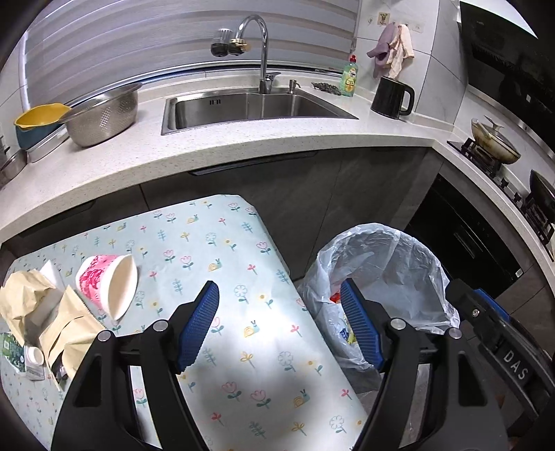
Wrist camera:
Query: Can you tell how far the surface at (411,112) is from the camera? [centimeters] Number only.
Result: 70.2
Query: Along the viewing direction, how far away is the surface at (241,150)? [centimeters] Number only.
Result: 39.4
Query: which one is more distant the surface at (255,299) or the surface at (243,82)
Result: surface at (243,82)
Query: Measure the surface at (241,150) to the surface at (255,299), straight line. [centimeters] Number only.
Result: 28.3
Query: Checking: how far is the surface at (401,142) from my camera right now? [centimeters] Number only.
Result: 58.5
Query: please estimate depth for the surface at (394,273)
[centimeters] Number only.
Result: 38.1
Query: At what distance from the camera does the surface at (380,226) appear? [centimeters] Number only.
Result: 33.4
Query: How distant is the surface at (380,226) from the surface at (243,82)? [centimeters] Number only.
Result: 81.9
